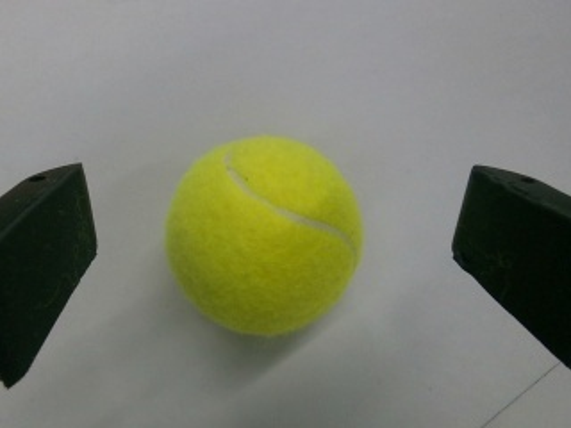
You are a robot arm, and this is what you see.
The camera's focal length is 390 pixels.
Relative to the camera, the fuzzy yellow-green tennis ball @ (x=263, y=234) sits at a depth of 4.0 in.
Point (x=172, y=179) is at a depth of 6.7 in.
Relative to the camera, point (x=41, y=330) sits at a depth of 2.7 in.
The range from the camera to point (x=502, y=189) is 3.3 in.
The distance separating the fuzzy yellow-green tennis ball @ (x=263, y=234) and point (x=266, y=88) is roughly 4.5 in.
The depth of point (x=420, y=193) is 7.4 in.
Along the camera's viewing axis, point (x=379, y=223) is 7.0 in out.
